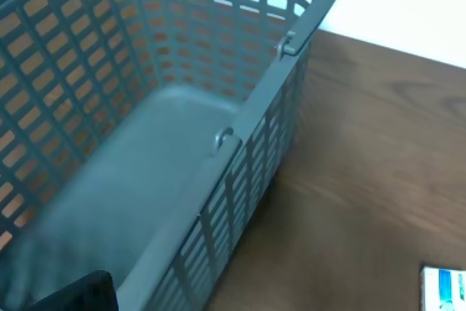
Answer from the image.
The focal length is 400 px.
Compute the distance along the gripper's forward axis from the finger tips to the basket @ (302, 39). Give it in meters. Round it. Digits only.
0.24

